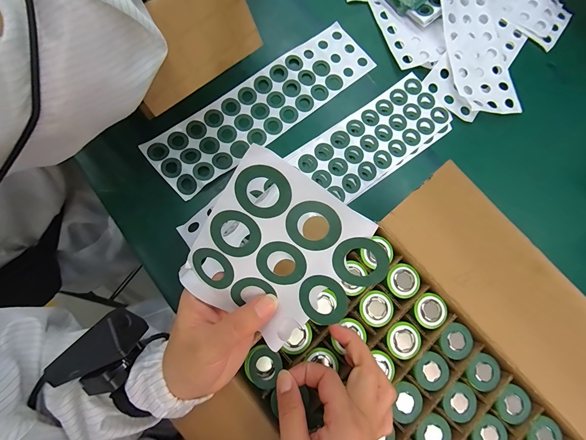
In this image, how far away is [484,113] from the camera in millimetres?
469

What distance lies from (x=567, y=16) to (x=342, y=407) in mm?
751

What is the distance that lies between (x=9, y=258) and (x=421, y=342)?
0.588 metres

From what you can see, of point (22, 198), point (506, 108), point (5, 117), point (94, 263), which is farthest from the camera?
point (94, 263)

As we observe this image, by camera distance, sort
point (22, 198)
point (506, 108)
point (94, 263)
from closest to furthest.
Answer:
point (22, 198) < point (506, 108) < point (94, 263)

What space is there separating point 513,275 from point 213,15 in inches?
16.92

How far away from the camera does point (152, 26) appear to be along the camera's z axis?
0.898ft

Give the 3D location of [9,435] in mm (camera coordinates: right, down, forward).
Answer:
(-188, 143, 185)

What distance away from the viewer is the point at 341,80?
1.571ft

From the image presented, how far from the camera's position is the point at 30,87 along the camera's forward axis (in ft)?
0.727

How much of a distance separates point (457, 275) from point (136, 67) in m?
0.372

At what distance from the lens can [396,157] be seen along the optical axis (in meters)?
0.454

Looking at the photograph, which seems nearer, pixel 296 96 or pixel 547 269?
pixel 547 269

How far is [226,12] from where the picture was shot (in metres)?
0.340

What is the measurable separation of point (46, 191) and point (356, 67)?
533 mm

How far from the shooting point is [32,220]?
1.383ft

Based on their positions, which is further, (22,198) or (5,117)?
(22,198)

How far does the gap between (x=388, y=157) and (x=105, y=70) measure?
1.259 ft

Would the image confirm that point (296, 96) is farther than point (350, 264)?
Yes

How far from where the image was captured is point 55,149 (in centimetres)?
27.9

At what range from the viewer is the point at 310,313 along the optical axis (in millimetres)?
178

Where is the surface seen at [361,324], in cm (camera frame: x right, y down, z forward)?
(6.4, 9.8, 26.2)

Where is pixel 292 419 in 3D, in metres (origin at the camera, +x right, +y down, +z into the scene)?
(-0.001, 0.142, 0.199)
